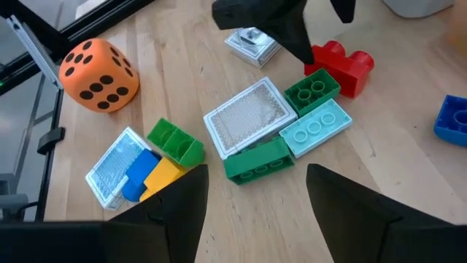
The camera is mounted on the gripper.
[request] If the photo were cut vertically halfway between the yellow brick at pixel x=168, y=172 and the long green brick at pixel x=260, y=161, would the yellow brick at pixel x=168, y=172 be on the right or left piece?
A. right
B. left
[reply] B. left
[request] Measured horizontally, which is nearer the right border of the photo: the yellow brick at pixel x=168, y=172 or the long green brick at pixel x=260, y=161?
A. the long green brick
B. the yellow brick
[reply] A. the long green brick
